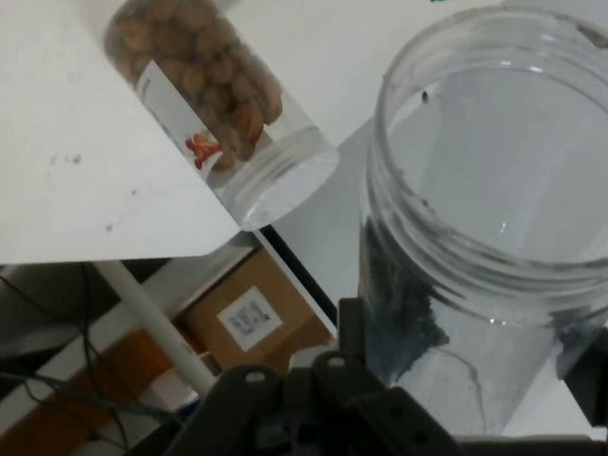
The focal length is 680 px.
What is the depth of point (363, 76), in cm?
66.2
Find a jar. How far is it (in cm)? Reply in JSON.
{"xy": [242, 132], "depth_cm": 33.1}
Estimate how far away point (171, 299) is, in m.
1.281
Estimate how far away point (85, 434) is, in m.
1.300
